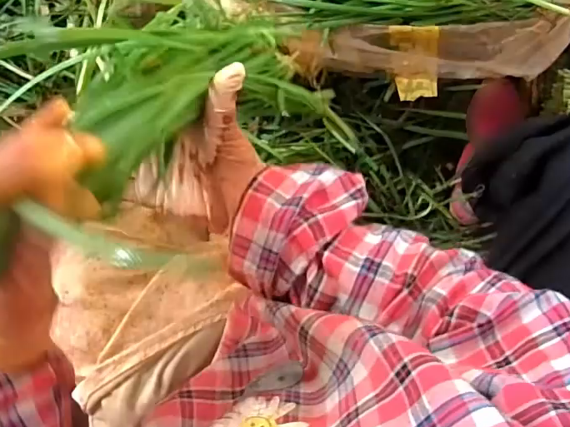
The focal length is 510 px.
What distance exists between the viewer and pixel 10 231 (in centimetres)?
19.1

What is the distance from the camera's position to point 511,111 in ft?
2.454

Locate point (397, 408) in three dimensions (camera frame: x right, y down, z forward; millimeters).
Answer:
(58, 98, 239)

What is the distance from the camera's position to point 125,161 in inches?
9.97

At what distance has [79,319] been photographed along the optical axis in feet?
1.395

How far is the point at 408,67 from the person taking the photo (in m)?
0.562

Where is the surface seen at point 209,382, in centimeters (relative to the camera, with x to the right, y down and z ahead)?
(-4.8, 11.8, 33.8)

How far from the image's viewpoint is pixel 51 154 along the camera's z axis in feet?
0.631

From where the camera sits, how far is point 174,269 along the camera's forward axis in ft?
1.567

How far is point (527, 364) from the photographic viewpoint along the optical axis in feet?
0.836

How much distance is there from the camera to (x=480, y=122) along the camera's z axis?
0.724 meters
